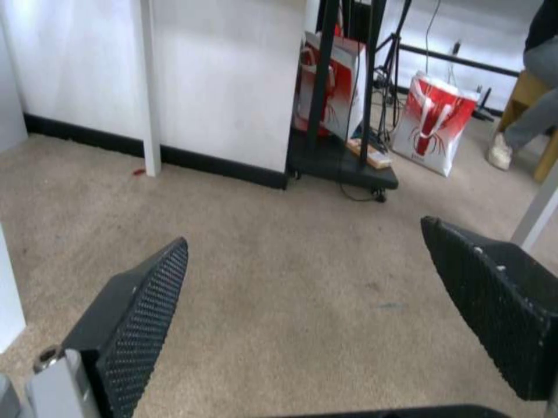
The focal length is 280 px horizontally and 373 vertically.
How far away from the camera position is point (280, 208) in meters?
0.903

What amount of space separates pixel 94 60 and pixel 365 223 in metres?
0.941

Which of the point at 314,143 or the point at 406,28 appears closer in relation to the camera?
the point at 314,143

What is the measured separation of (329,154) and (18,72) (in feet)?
3.462

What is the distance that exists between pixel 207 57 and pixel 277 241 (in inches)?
18.18

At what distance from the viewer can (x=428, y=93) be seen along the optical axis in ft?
4.344

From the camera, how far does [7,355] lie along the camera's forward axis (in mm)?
448

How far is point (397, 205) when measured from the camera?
1.065m

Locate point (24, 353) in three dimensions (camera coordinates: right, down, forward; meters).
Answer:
(-0.417, 0.168, 0.454)

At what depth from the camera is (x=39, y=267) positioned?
1.900 feet

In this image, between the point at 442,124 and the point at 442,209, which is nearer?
the point at 442,209

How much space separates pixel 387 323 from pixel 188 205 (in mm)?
585

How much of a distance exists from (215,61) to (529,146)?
2523 millimetres

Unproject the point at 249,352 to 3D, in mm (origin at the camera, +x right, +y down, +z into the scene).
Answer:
(-57, 192, 525)

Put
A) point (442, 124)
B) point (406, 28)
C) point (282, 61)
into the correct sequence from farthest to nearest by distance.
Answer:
point (406, 28) → point (442, 124) → point (282, 61)

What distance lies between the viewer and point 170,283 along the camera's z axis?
10.8 centimetres

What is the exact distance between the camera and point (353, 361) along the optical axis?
55.2cm

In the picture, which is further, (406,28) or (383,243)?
(406,28)

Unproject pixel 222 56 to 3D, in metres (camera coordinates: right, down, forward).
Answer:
(-0.169, -0.354, 0.832)

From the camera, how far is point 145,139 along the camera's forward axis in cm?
85.8

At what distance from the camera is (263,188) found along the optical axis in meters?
0.967

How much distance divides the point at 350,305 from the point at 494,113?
9.893ft

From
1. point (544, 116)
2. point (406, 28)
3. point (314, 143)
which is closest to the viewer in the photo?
point (314, 143)
